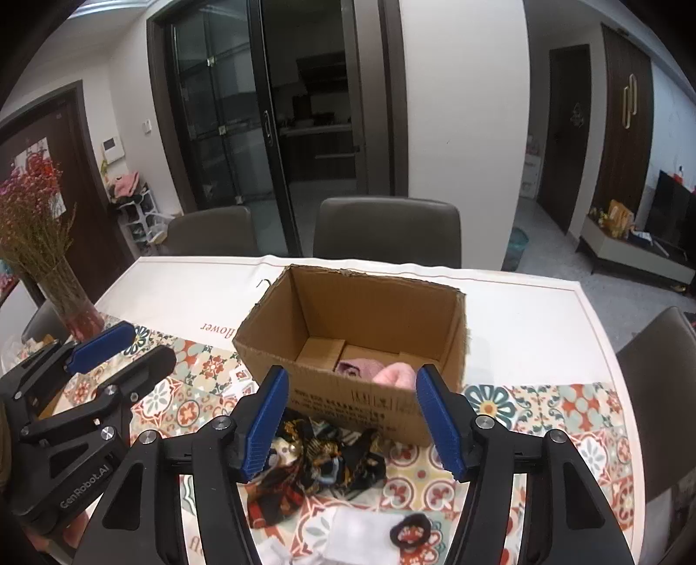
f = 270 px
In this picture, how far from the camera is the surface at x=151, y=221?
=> About 1557 millimeters
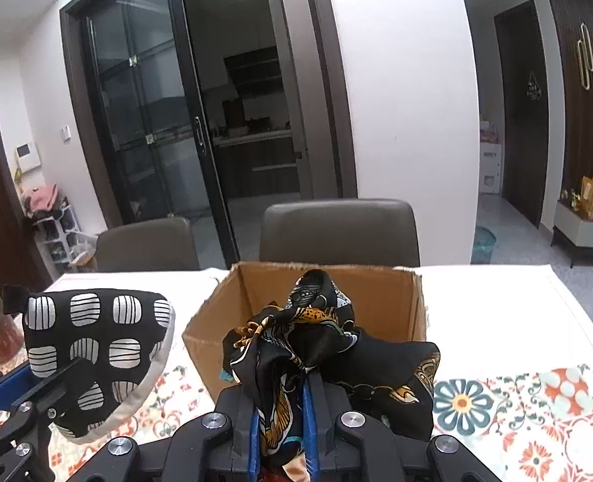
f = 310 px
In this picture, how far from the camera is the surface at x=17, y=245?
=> About 1464 millimeters
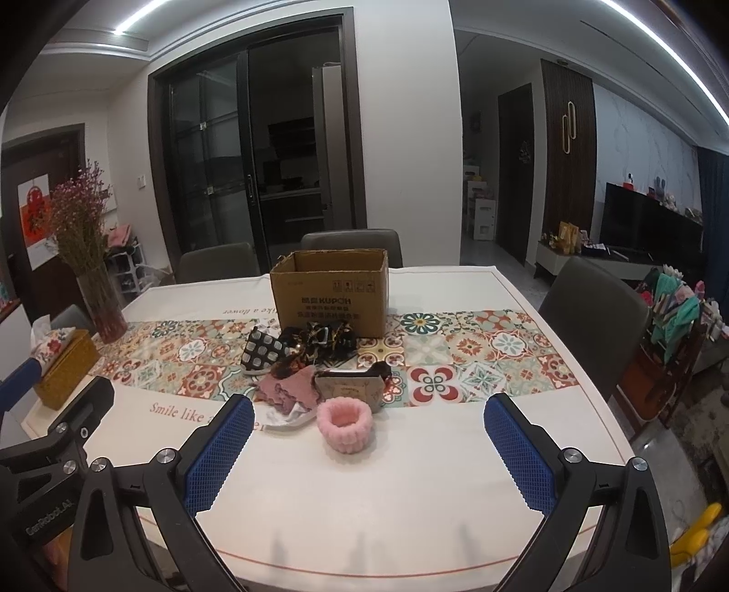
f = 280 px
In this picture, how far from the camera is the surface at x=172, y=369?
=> About 523 millimeters
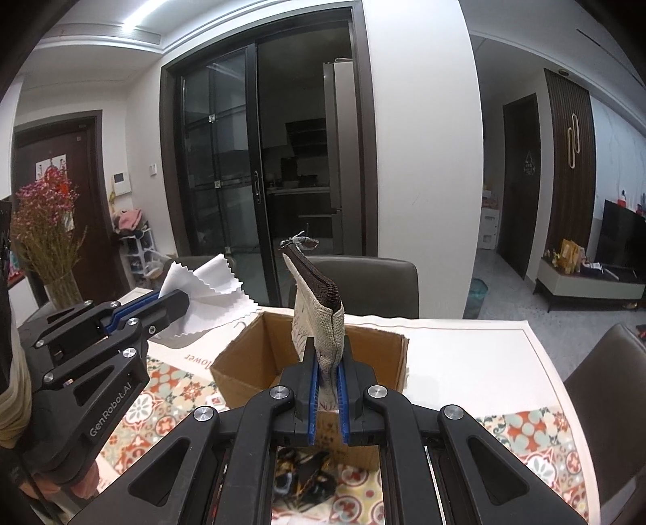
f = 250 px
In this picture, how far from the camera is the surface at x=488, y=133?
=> About 2543 millimeters
